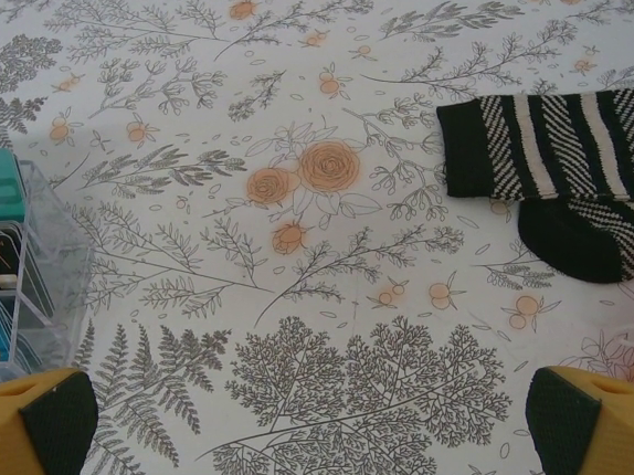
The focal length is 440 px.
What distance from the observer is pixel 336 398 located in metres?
0.228

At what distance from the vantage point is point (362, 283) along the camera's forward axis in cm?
25.1

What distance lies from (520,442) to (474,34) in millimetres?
273

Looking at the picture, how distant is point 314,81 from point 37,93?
0.686 ft

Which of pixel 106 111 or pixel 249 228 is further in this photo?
pixel 106 111

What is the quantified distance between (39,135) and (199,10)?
0.157m

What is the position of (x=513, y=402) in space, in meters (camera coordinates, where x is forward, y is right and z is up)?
(0.223, 0.100, -0.084)

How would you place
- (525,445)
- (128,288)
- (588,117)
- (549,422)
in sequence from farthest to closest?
(588,117) > (128,288) > (525,445) > (549,422)

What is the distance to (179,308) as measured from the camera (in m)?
0.251

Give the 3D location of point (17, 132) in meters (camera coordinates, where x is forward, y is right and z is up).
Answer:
(0.307, -0.217, 0.076)

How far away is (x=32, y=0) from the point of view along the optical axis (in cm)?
36.0

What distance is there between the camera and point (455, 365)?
231 millimetres

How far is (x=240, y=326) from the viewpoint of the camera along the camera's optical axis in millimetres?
245

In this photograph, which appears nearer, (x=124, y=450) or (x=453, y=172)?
(x=124, y=450)

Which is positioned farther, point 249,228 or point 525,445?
point 249,228

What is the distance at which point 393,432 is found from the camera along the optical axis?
22.0 cm

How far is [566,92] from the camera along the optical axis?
0.297 m

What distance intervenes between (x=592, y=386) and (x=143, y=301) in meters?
0.231

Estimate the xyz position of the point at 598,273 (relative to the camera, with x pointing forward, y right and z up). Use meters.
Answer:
(0.243, 0.156, -0.020)

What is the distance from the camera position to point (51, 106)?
0.314 meters

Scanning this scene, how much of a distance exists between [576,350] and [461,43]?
0.222m

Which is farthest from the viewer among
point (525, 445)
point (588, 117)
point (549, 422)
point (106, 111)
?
point (106, 111)

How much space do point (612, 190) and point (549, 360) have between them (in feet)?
0.351
